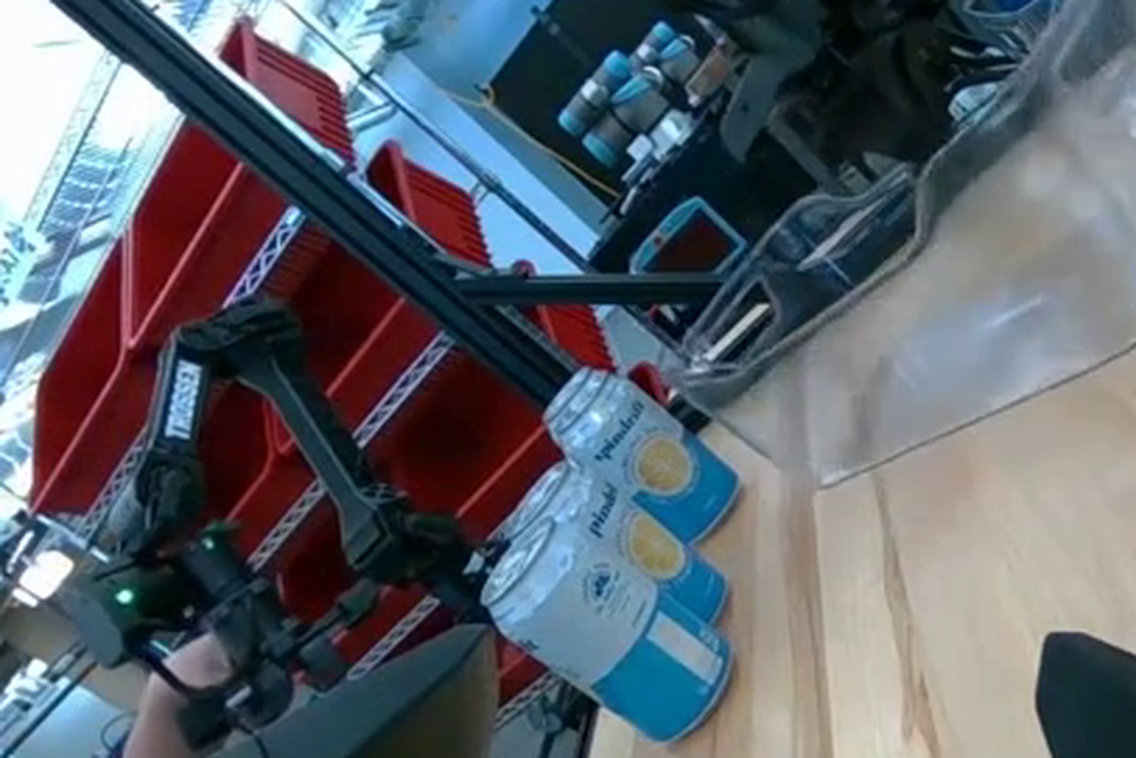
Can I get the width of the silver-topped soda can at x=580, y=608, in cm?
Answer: 6.2
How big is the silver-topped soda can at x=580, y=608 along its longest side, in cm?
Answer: 12.6
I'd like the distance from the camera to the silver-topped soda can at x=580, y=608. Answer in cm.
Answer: 42.7
